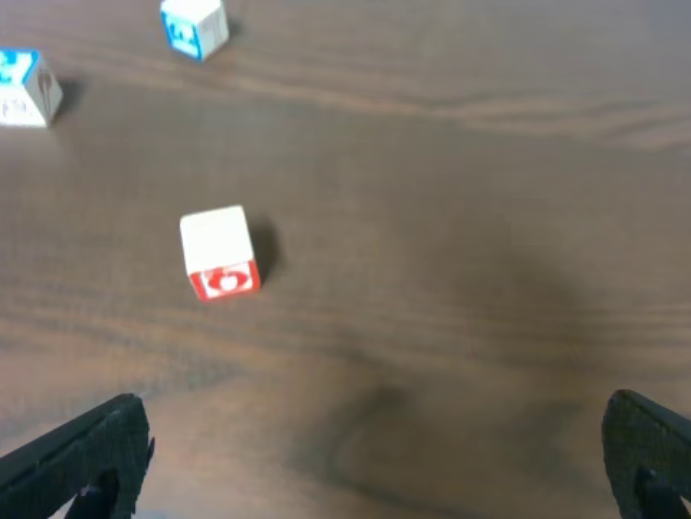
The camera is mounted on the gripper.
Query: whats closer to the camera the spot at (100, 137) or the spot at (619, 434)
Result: spot at (619, 434)
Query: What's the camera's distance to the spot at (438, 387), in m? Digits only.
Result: 0.214
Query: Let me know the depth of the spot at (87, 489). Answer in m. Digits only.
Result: 0.089
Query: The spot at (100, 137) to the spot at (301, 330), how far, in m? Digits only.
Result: 0.176
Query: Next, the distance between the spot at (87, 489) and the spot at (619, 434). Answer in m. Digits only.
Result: 0.099
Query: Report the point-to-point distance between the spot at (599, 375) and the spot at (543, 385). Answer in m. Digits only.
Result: 0.030
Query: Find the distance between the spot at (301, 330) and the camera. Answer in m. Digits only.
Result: 0.227
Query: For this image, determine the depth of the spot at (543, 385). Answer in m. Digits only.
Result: 0.216
